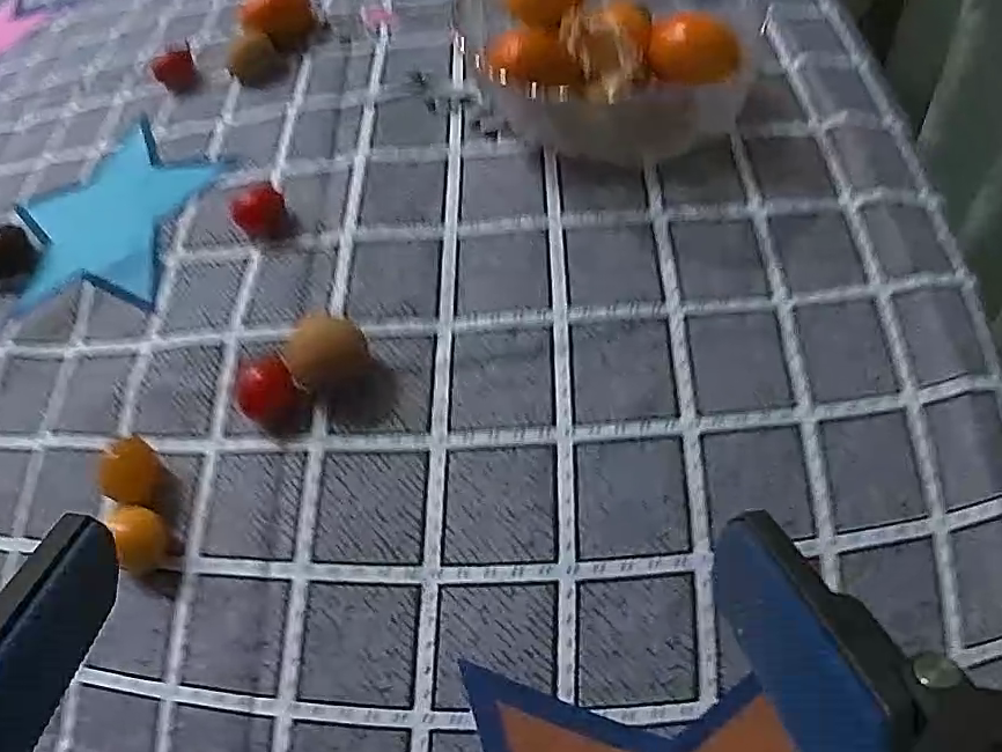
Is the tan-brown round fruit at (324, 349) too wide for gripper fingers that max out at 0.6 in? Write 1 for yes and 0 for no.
1

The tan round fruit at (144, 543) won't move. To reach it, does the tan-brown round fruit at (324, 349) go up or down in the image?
down

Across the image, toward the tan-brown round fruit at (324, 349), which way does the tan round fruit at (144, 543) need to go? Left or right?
right

